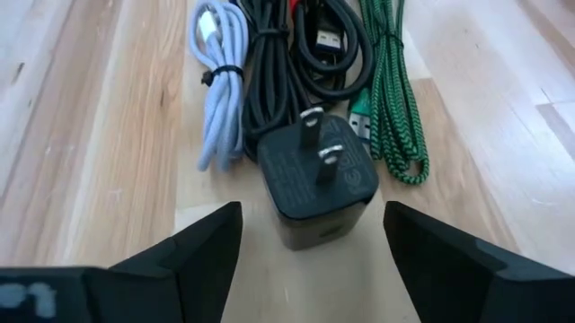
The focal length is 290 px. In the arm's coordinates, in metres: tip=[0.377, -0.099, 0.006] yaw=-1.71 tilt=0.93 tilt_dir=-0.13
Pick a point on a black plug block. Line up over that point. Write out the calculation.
Black plug block: pixel (316, 179)
Where the gripper would land: (316, 215)
Gap right in the image ≈ -0.002 m
Gap up in the image ≈ 0.000 m
Image right, in the arm's axes = (cos(yaw), sin(yaw)) = (cos(-1.71), sin(-1.71)) = (-0.139, -0.990)
Image up, in the arm's axes = (-sin(yaw), cos(yaw)) = (0.990, -0.139)
Move = gap right · image right + gap up · image up = -0.002 · (-0.139, -0.990) + 0.000 · (0.990, -0.139) = (0.000, 0.002) m
Target = tip + move = (0.377, -0.099) + (0.000, 0.002) = (0.377, -0.097) m
Length of the move = √(0.000² + 0.002²) = 0.002 m
Lined up before moving (within 0.02 m)? 0.002 < 0.02, so yes
